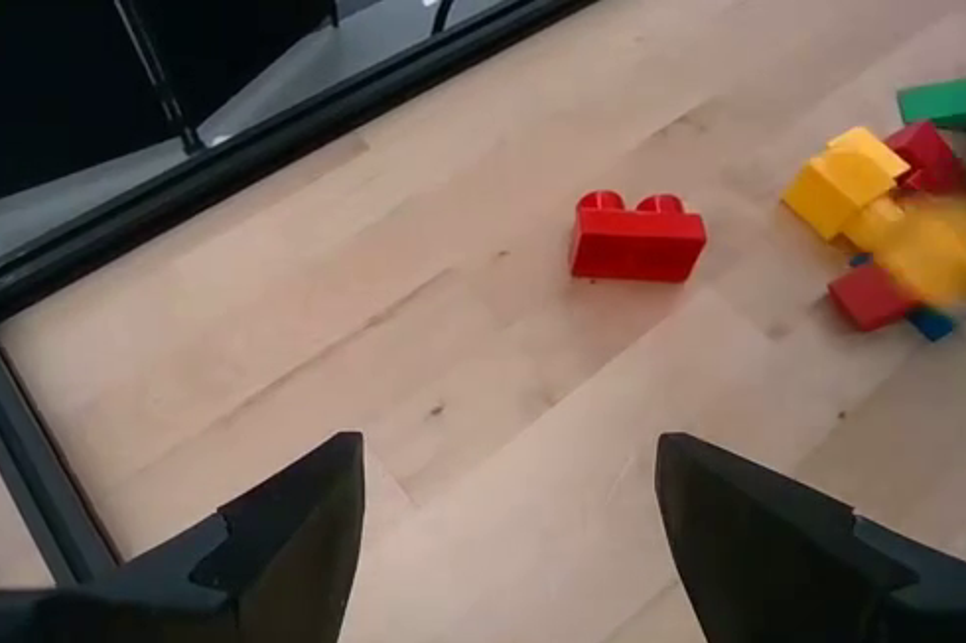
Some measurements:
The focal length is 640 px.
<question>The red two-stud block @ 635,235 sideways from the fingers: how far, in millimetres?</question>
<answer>right: 81 millimetres</answer>
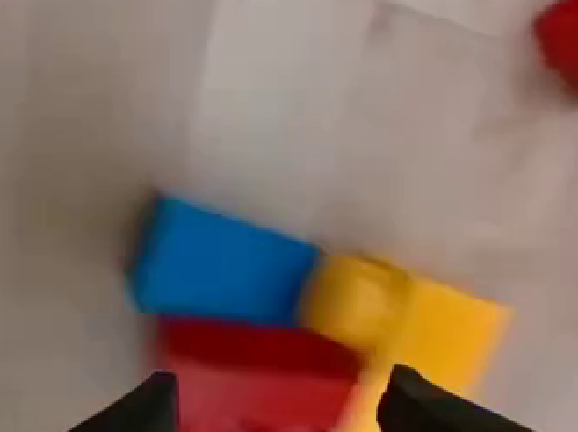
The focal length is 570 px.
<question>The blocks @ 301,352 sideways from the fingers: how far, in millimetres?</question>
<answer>right: 12 millimetres</answer>
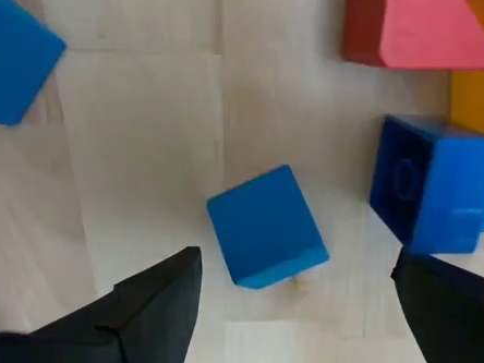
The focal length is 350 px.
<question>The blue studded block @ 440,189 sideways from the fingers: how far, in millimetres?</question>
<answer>right: 35 millimetres</answer>
